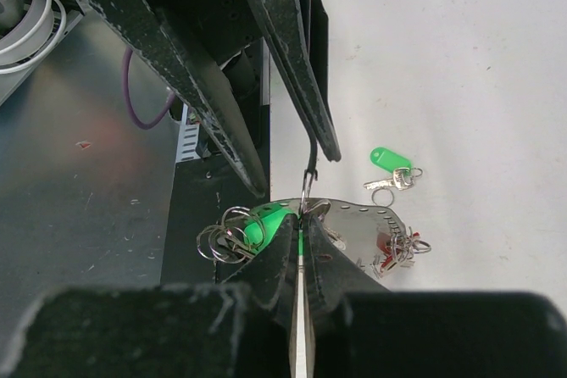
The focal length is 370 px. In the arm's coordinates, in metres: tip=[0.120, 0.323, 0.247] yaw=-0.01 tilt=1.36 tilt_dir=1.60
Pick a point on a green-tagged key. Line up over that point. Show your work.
Green-tagged key: pixel (387, 159)
Going straight down, the gripper lands at: (354, 304)
Error right in the image: about 0.046 m
Error up in the image: about 0.151 m
Image right, in the arm's axes = (cos(yaw), sin(yaw)) = (cos(-0.01), sin(-0.01)) = (1.000, -0.010)
Image up, in the arm's axes = (-sin(yaw), cos(yaw)) = (0.010, 1.000)
Move = error right * image right + error up * image up = 0.046 * (1.000, -0.010) + 0.151 * (0.010, 1.000) = (0.048, 0.151) m
Goal = tip + move = (0.120, 0.323) + (0.048, 0.151) = (0.168, 0.474) m
Length of the move = sqrt(0.048^2 + 0.151^2) = 0.158 m
Lined up before moving (within 0.02 m)? 0.158 >= 0.02, so no
